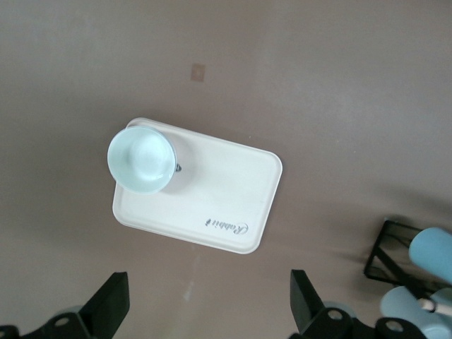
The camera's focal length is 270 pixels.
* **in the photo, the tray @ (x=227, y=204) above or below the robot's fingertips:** above
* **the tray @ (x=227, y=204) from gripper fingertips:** 38.8 cm
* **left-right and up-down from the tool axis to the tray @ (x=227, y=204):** right: 0.7 cm and down: 3.6 cm
